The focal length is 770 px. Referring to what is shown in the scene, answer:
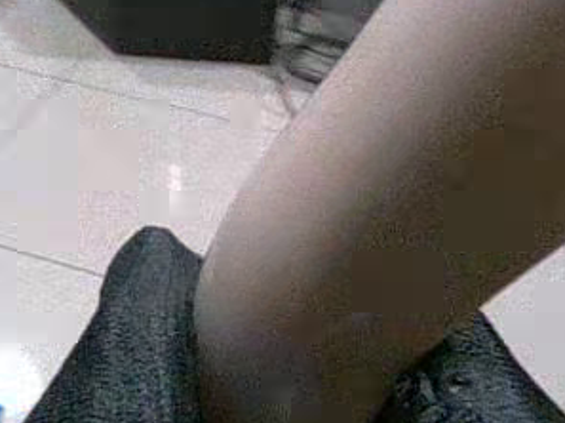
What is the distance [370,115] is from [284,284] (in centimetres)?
1.6

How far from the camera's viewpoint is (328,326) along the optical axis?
0.066 metres

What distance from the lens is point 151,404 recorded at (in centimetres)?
5.9

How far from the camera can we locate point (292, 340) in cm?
6.7

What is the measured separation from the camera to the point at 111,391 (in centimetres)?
6.0

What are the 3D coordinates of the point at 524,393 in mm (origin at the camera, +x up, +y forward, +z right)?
(-15, 66, 20)

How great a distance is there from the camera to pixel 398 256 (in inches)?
2.49

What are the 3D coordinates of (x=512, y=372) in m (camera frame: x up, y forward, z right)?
(-0.014, 0.068, 0.019)

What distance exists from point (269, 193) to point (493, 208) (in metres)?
0.019

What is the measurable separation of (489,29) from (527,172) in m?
0.011

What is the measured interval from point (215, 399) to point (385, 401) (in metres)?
0.016

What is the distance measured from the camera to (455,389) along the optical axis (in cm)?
6.5

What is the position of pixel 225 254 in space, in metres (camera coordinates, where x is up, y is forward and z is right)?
(-0.004, 0.072, -0.005)

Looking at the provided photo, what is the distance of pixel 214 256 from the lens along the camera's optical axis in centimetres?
7.4

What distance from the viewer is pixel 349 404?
0.070 metres

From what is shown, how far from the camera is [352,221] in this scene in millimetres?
63
